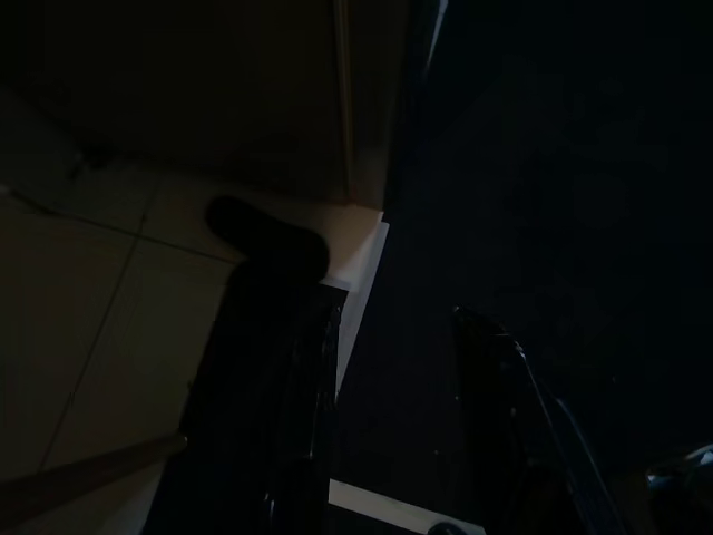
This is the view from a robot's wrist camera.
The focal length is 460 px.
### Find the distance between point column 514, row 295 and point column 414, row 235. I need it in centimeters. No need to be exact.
18 cm.

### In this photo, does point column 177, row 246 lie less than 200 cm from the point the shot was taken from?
Yes.

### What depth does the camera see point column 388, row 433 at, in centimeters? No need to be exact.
67 cm.

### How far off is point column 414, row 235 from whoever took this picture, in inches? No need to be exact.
29 in.

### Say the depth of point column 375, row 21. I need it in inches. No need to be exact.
14 in.

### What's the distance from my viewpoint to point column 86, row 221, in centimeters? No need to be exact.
78 cm.

